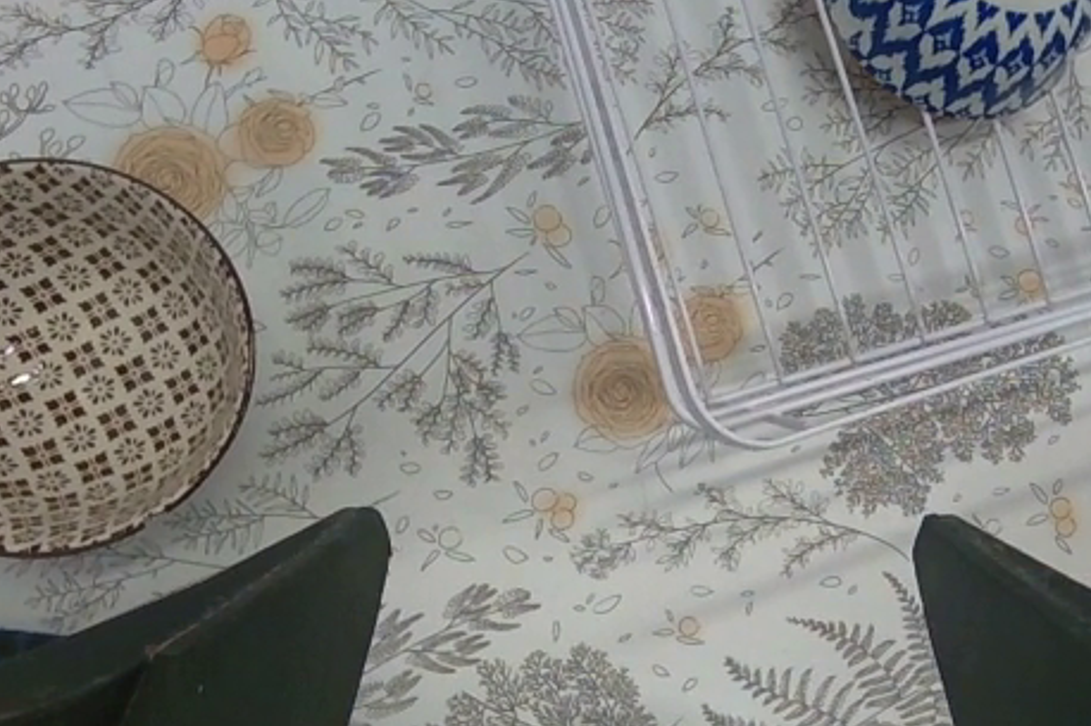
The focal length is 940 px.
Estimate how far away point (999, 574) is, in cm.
11.6
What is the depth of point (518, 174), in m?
0.358
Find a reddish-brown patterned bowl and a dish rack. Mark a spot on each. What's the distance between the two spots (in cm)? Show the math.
Reddish-brown patterned bowl: at (82, 310), depth ≈ 31.4 cm
Dish rack: at (901, 258), depth ≈ 38.3 cm
Difference across the image ≈ 29.7 cm
Depth difference = 38.3 − 31.4 = 6.9 cm
Total distance = √(difference across the image² + depth difference²) = √(29.7² + 6.9²) = 30.5 cm
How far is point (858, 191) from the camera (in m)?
0.383
